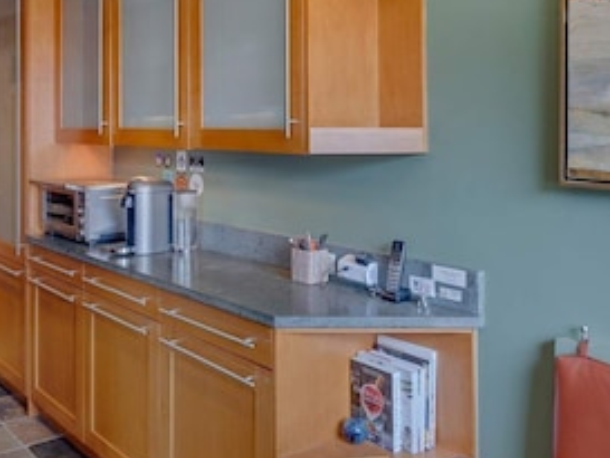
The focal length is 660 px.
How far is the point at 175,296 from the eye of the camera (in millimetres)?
2341

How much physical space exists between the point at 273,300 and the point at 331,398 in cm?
34

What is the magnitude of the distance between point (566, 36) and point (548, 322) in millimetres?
778

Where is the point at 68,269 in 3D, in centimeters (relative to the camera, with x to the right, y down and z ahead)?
(-109, 18, 296)

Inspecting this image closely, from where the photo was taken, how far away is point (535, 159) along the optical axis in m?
1.92

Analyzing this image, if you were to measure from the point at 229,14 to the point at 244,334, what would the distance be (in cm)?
114

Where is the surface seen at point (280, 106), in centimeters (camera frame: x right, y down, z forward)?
(-9, -42, 219)

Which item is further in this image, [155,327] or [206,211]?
[206,211]

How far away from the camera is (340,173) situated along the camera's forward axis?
2439 millimetres

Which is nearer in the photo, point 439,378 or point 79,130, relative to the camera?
point 439,378

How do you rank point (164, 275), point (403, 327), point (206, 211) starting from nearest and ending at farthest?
point (403, 327) < point (164, 275) < point (206, 211)

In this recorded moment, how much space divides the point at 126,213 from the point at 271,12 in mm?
1136

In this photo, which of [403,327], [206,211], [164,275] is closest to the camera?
[403,327]

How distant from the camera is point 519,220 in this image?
197cm

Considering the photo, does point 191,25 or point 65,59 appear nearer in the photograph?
point 191,25

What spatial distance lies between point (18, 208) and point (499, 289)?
2495mm

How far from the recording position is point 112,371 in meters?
2.72

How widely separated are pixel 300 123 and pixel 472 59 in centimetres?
56

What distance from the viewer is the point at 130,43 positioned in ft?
9.30

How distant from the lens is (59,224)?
122 inches

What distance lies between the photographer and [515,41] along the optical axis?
191cm

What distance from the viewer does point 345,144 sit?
2115 millimetres

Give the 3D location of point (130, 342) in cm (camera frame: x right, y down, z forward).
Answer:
(-69, 44, 260)
